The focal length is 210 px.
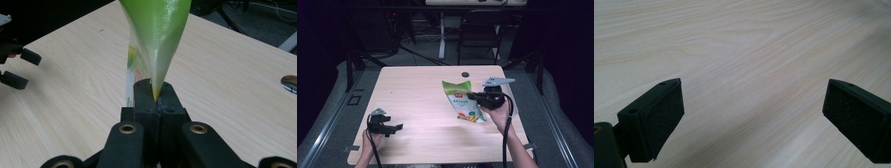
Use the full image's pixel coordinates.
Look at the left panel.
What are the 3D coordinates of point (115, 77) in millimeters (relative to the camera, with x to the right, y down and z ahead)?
(-72, -14, 439)

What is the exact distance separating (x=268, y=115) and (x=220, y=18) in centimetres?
148.0

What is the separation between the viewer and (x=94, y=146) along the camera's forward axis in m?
0.335

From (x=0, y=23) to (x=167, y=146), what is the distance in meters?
0.370

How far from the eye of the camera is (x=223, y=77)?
0.426 m

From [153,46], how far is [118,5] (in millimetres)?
614

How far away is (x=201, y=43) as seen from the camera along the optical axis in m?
0.502

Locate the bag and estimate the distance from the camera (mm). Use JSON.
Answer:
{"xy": [157, 27], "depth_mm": 93}

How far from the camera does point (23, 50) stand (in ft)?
1.310

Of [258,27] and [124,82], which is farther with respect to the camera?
[258,27]

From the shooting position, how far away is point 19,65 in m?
0.480

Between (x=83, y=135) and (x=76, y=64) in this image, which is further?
(x=76, y=64)

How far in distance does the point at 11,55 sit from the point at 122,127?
42.1 cm

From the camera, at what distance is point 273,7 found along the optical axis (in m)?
1.729

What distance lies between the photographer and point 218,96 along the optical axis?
39.3cm

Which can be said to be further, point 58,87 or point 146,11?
point 58,87

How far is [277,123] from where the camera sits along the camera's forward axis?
352 mm

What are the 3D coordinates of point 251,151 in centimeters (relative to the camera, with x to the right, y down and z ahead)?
(15.3, 10.1, 32.1)
